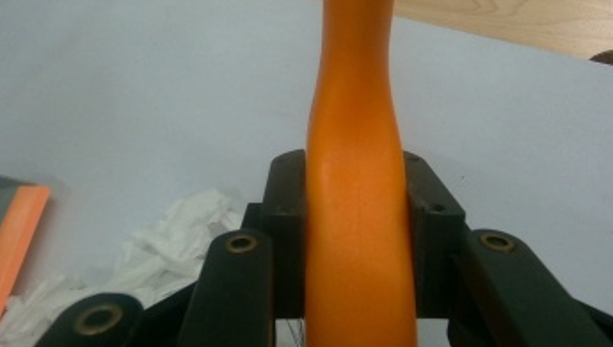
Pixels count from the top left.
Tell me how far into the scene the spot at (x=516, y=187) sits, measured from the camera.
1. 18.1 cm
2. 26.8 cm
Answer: 1.
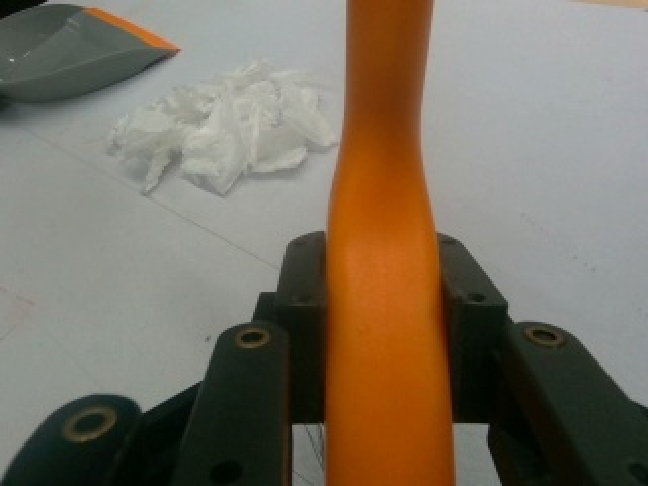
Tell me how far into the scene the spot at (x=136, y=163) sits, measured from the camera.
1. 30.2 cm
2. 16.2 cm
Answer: 1.
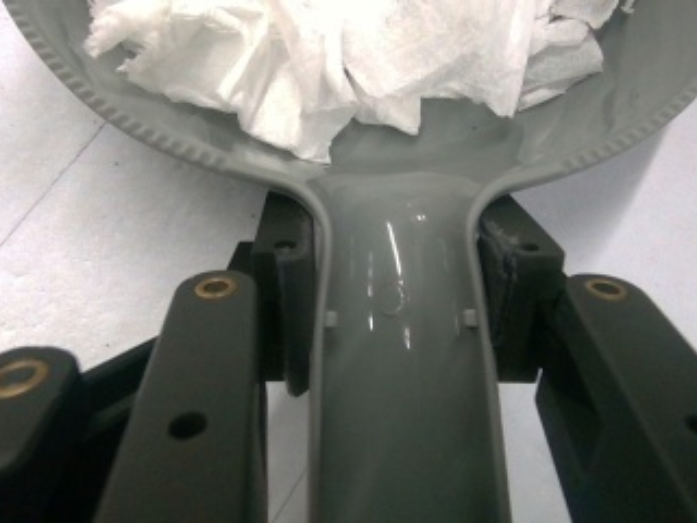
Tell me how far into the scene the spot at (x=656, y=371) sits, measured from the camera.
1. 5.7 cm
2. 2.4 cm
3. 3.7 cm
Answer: 1.
